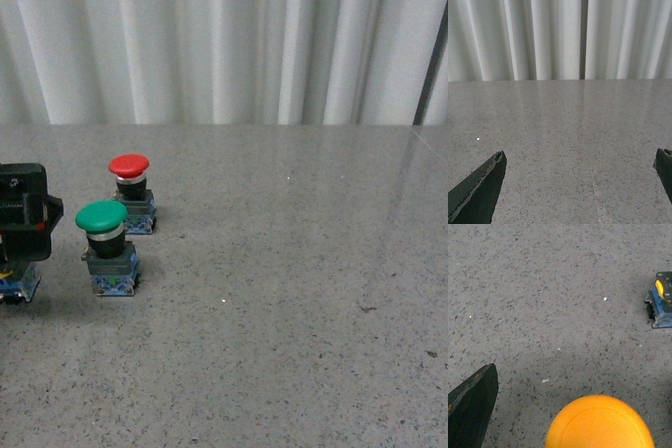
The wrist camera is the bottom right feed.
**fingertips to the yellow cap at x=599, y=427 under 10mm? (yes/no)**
No.

